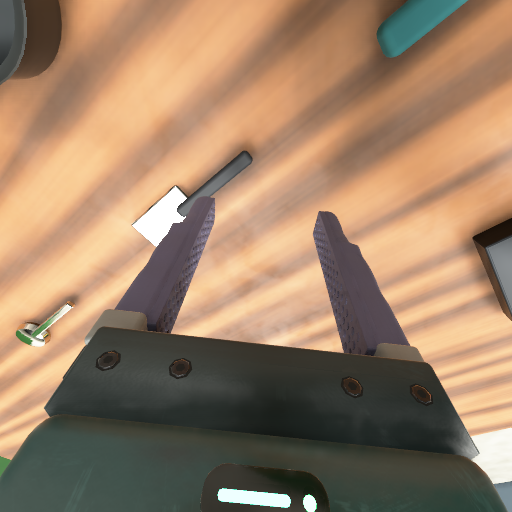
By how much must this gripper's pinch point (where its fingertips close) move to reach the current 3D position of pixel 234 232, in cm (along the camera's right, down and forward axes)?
(-2.4, 0.5, 6.3)

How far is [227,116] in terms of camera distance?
0.588 feet

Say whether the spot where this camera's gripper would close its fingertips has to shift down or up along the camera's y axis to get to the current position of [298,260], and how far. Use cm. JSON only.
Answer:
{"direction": "down", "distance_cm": 2.9}

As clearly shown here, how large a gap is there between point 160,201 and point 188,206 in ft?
0.085

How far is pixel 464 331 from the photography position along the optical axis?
0.284m

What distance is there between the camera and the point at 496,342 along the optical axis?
11.46 inches

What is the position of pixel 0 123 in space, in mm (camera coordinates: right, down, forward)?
(-182, -94, 188)

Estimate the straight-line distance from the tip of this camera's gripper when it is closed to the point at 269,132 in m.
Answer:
0.063

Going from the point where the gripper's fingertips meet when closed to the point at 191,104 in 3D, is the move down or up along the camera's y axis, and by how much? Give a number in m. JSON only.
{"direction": "up", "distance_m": 0.076}

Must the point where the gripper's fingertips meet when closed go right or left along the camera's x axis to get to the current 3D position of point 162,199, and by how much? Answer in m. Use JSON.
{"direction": "left", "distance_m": 0.081}

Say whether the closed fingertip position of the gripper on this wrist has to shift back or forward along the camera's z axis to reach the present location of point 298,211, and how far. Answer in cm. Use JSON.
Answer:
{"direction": "forward", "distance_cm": 4.9}

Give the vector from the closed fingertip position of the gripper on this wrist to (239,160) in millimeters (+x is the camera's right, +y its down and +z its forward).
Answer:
(-17, -42, 18)

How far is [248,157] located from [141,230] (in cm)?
11.4

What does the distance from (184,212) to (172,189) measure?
20 mm

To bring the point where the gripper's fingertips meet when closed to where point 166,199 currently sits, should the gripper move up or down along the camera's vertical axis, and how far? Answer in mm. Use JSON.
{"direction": "up", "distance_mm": 20}

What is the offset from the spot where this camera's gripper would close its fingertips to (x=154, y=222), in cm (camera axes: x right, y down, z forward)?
(-9.2, -0.3, 5.7)

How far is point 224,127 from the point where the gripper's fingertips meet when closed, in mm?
72

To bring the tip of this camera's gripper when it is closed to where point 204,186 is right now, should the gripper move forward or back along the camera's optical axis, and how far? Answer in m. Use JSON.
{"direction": "forward", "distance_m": 0.030}

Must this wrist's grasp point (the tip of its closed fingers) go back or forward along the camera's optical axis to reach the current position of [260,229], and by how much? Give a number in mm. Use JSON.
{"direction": "forward", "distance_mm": 60}

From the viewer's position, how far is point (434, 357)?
0.310 metres
